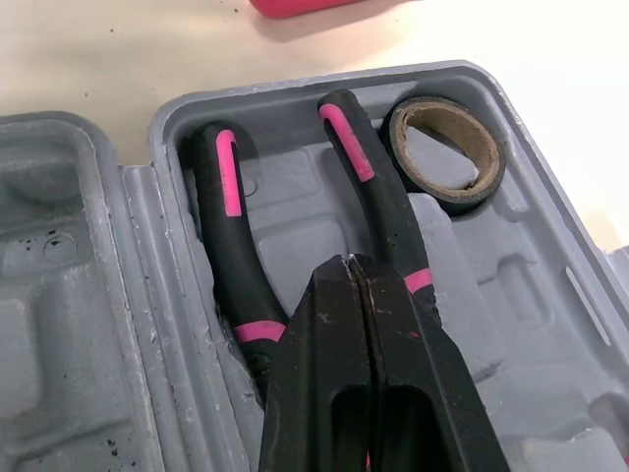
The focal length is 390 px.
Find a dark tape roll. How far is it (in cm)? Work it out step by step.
Pixel: (437, 115)
Endpoints: (394, 109), (486, 196)
Apparent size = √((486 - 394)² + (196 - 109)²) = 127 px
Real size ≈ 4.2 cm
Distance from the camera = focal length × real size / apparent size = 390 × 4.2 / 127 = 12.9 cm
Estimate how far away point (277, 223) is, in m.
0.112
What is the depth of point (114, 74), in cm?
12.6
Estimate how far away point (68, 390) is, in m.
0.085
